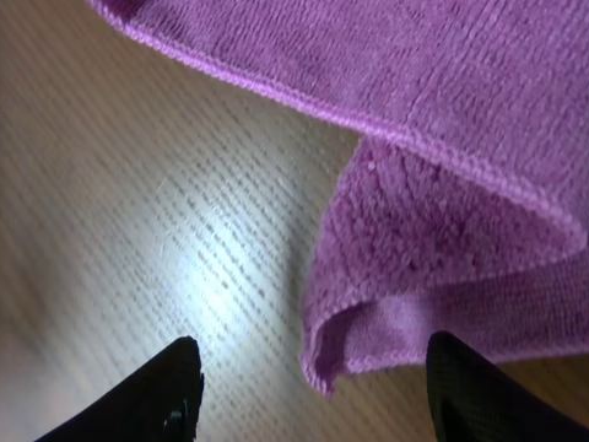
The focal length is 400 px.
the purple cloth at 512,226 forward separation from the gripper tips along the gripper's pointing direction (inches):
0.5
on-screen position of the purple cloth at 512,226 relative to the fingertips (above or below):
above
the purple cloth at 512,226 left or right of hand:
right
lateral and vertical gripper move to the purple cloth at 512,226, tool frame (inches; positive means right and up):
[1.9, 1.2]
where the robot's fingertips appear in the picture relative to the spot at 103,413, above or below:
above
